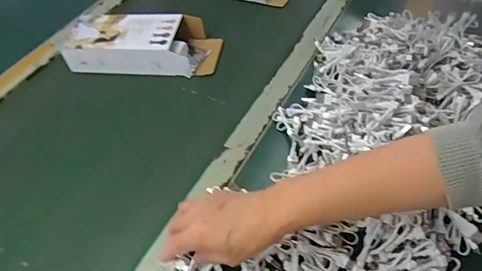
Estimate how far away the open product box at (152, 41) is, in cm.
70.0
